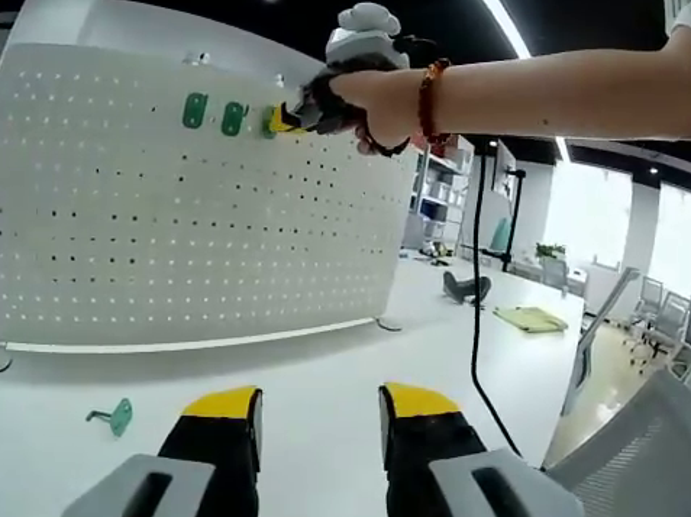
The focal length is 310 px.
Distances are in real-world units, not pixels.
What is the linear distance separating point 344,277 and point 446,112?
1.258 feet

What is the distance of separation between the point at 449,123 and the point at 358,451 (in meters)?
0.312

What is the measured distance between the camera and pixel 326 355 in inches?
18.27

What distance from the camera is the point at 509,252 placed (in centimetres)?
201.8

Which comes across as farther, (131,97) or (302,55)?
(302,55)

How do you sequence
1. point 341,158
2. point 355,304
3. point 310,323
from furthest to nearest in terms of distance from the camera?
point 355,304 → point 310,323 → point 341,158

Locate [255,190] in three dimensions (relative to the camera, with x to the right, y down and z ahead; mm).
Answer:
(-119, -91, 391)

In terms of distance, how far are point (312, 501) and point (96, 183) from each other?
15.07 inches

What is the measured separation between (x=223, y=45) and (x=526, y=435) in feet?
10.646

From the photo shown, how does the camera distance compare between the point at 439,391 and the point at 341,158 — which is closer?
the point at 439,391

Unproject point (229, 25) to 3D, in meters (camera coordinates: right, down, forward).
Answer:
(-1.069, -2.272, 2.184)

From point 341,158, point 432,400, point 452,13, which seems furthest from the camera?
point 452,13

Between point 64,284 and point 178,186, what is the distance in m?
0.190

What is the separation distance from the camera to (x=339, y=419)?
0.317 meters

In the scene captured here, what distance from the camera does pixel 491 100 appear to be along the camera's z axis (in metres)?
0.181

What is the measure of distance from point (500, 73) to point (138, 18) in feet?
9.977

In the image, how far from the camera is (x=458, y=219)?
481.0 centimetres

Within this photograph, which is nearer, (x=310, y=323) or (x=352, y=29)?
(x=352, y=29)

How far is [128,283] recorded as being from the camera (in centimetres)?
30.1

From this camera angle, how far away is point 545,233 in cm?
459.9

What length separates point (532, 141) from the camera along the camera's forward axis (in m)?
4.478

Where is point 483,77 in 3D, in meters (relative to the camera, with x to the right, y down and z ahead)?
(0.104, -0.129, 0.179)

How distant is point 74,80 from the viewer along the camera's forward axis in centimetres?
18.8
